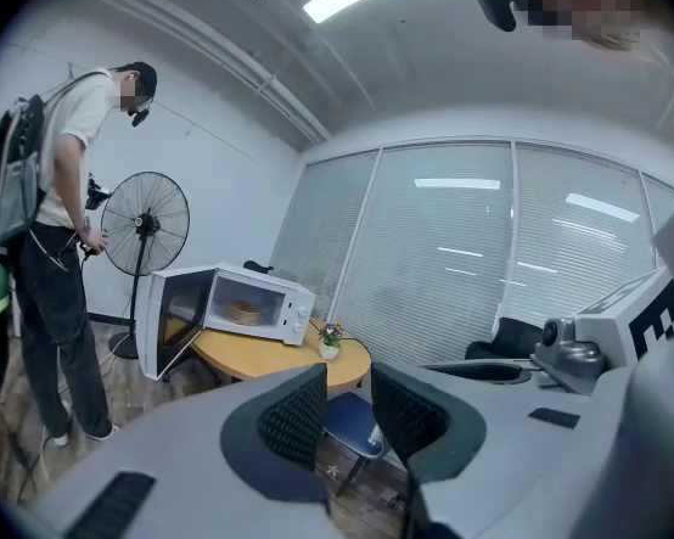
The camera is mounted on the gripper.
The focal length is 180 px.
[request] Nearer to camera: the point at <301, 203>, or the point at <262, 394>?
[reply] The point at <262, 394> is closer to the camera.
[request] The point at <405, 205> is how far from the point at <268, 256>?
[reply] Approximately 162 centimeters.
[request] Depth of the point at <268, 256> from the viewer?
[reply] 214 centimeters.
